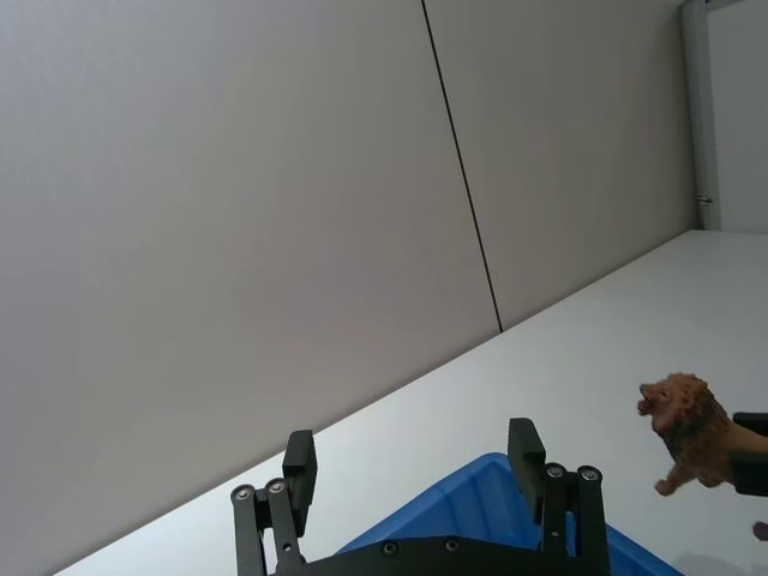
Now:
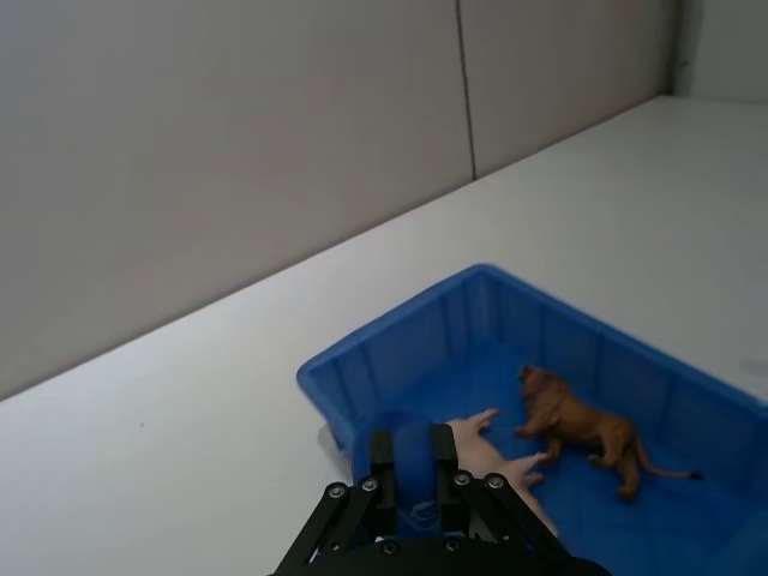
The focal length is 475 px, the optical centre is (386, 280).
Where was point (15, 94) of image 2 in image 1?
[46, 296]
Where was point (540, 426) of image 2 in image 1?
out of view
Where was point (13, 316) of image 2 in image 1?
[17, 510]
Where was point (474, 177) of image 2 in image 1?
[500, 328]
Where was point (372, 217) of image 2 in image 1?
[393, 380]
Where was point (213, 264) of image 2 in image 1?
[226, 441]
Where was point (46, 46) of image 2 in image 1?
[78, 253]
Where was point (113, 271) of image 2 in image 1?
[123, 455]
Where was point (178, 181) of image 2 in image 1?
[192, 361]
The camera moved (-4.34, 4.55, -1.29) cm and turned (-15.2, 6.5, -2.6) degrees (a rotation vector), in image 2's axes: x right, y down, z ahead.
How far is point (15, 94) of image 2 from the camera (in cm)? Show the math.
Same point in image 1: (46, 296)
Lens distortion: small
With the camera's turn undone = (46, 296) rotated by (15.2, -6.5, 2.6) degrees = (-54, 144)
Shift in x = -54 - 15 = -69 px
Pixels from centre = -54 - 386 = -440 px
Depth = (focal length * move right - pixels from centre * move ahead) / shift = (475 * (-4.34) - (-440) * (-1.29)) / (-69) = (-2061.5 - 567.6) / (-69) = -2629.1 / (-69) = 38.1 cm
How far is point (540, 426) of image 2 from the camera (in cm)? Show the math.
Same point in image 1: out of view, so can't triangulate
Depth ~ 29.7 cm
